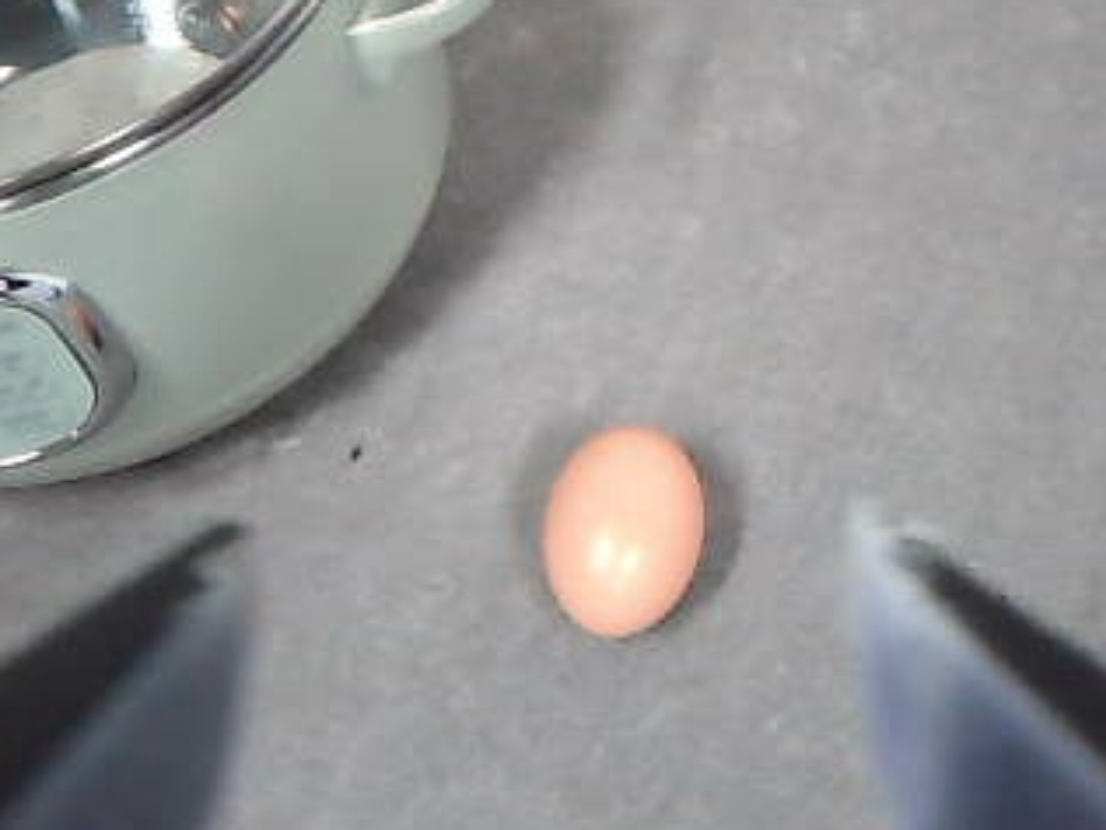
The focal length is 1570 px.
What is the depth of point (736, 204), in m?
0.514
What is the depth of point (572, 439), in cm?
46.7
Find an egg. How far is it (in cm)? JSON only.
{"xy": [628, 513], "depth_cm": 41.3}
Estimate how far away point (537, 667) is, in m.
0.426
